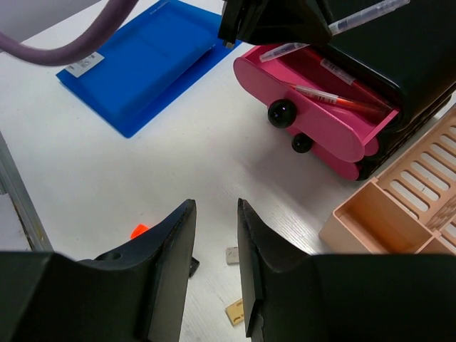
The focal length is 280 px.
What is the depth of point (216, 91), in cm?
52.1
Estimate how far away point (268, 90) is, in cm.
30.8
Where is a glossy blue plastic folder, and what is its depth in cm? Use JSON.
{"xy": [168, 46], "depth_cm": 56.8}
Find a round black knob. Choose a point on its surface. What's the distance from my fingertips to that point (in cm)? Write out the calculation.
Where the fingertips would meet: pixel (216, 206), depth ≈ 14.9 cm
Round black knob: pixel (282, 110), depth ≈ 28.5 cm
Forward = object depth - fingertip depth = 28.5 - 14.9 = 13.6 cm
Right of the fingertips ≈ 6.2 cm
Down from the fingertips ≈ -8.2 cm
Distance = √(forward² + right² + down²) = √(13.6² + 6.2² + (-8.2)²) = 17.0 cm
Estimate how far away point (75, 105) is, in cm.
54.6
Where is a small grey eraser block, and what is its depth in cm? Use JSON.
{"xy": [231, 251], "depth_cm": 37.5}
